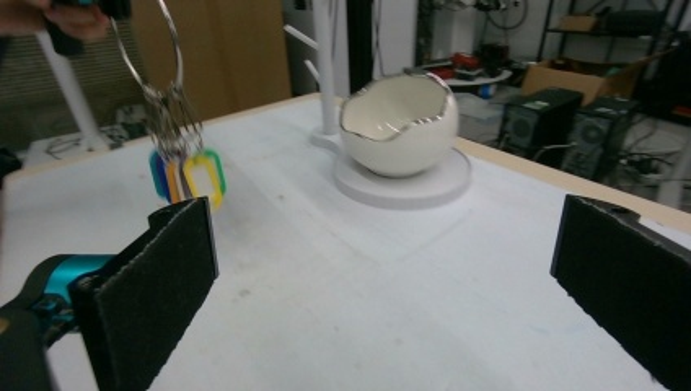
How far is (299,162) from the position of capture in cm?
48.8

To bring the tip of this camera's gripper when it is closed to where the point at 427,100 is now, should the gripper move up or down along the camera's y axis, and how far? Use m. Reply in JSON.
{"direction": "up", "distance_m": 0.116}

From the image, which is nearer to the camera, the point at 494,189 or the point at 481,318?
the point at 481,318

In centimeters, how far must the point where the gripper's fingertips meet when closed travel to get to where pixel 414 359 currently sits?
15.8

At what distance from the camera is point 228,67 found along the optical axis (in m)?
2.022

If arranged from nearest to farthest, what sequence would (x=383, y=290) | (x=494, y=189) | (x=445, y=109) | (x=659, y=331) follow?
(x=659, y=331), (x=383, y=290), (x=445, y=109), (x=494, y=189)

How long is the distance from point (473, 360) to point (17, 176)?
2.045ft

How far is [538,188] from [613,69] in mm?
2360

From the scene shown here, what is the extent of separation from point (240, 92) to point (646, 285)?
2.263m

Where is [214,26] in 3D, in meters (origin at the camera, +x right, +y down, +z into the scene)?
(-0.697, -0.896, 1.877)

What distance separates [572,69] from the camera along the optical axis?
236.2cm

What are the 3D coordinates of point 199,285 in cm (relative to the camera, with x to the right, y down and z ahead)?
(-3.4, 2.2, 8.3)

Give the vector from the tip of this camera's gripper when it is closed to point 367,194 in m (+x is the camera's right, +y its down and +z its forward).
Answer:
(0.015, -0.007, 0.271)

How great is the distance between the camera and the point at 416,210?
1.225ft

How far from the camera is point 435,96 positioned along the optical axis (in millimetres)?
396

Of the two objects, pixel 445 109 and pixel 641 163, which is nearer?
pixel 445 109

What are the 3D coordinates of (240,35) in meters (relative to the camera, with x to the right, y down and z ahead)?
(-0.588, -0.898, 1.980)

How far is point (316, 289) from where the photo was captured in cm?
28.5

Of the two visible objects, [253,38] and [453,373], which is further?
[253,38]

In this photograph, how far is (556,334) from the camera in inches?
9.40

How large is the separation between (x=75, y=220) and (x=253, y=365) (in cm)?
29.9

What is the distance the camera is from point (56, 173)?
0.500 metres

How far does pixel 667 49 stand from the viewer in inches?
80.67

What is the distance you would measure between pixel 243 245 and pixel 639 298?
12.35 inches

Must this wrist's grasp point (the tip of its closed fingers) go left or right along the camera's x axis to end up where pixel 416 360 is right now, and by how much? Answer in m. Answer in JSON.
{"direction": "right", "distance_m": 0.037}

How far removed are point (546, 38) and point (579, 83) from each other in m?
1.046

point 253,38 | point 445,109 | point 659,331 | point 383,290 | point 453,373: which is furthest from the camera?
point 253,38
